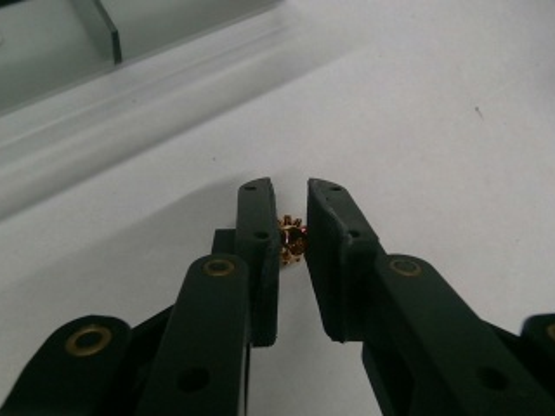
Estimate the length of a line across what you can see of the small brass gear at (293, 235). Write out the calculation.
Physical size ≈ 1.2 cm
Opposite edges: (293, 217), (293, 262)
Apparent size = 262 - 217 = 45 px
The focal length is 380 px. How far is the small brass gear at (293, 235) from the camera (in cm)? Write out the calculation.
Depth = focal length · physical size / apparent size = 380 · 1.2 / 45 = 10.1 cm
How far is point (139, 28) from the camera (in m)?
0.11
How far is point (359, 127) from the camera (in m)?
0.13
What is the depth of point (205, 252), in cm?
10.8
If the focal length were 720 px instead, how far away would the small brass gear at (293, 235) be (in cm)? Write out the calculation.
Depth = focal length · physical size / apparent size = 720 · 1.2 / 45 = 19.2 cm
